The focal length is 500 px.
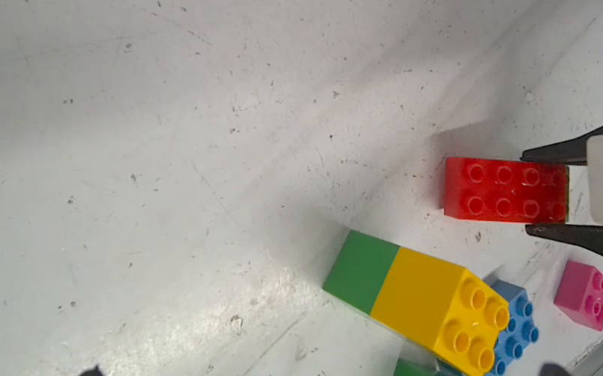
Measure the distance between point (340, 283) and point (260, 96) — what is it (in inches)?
3.59

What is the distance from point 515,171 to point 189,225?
17.4cm

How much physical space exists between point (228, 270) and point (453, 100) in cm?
16.0

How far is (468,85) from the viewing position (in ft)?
0.981

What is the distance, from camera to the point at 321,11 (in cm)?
24.0

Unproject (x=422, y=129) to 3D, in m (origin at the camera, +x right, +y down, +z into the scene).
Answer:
(0.069, -0.032, 0.283)

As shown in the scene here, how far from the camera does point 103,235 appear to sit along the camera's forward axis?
20.2 cm

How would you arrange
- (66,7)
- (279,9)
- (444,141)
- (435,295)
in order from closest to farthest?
(66,7), (435,295), (279,9), (444,141)

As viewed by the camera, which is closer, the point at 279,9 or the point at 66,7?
the point at 66,7

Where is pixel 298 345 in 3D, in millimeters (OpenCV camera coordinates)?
(-1, 69, 256)

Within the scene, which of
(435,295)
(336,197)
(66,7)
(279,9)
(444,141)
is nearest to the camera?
(66,7)

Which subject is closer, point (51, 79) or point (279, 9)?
point (51, 79)

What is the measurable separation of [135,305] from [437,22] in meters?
0.209

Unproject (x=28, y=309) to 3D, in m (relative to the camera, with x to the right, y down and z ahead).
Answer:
(-0.099, 0.040, 0.192)

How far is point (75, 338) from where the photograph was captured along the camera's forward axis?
7.95 inches

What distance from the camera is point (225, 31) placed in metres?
0.216

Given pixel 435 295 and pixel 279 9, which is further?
pixel 279 9

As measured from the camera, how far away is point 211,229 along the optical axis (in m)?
0.225

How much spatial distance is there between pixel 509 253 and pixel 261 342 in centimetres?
17.7

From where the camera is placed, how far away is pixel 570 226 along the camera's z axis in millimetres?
265

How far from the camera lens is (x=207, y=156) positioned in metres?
0.219

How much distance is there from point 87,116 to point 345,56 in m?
0.126

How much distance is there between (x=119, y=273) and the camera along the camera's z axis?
20.7 cm
